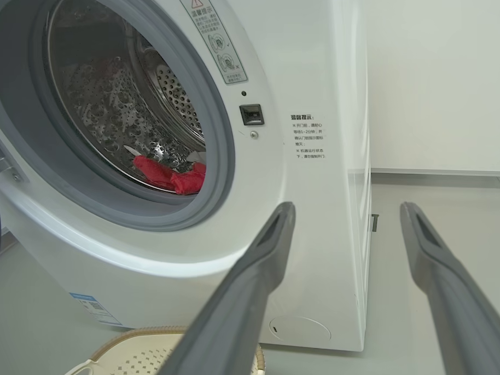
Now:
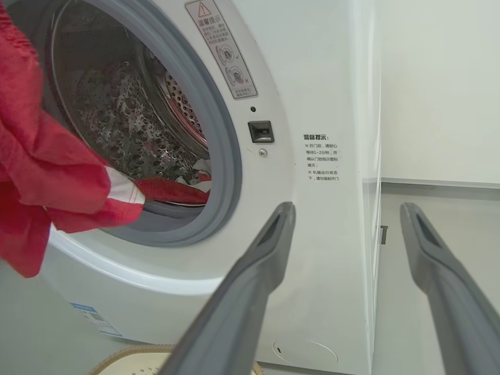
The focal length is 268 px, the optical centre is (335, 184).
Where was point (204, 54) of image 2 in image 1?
[197, 42]
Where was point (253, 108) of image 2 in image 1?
[243, 92]
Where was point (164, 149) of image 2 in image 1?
[157, 142]
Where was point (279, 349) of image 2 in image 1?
[275, 328]
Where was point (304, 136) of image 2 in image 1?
[291, 116]
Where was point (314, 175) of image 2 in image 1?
[301, 153]
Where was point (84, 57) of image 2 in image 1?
[77, 52]
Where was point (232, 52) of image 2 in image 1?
[223, 40]
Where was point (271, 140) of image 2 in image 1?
[261, 122]
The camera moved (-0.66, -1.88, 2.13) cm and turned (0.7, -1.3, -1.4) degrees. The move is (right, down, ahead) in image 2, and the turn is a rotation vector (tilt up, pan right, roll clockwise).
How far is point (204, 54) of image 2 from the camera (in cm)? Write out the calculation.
In image 1: (197, 42)
Lens distortion: small
With the camera's turn undone = (197, 42) rotated by (-0.7, 1.3, 1.4) degrees = (209, 45)
Parallax in y = 45 - 54 = -9 px, too small to triangulate
Estimated depth ≈ 21.2 cm
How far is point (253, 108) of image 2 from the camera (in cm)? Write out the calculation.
In image 1: (243, 92)
Lens distortion: small
With the camera's turn undone = (243, 92) rotated by (-0.7, 1.3, 1.4) degrees = (252, 94)
Parallax in y = 94 - 108 = -14 px
Pixels from centre = 94 - 184 = -90 px
Depth = (focal length × move down - pixels from centre × move ahead) / parallax = (268 × (-1.88) - (-90) × 2.13) / (-14) = (-503.84 - (-191.7)) / (-14) = -312.14 / (-14) = 22.3 cm
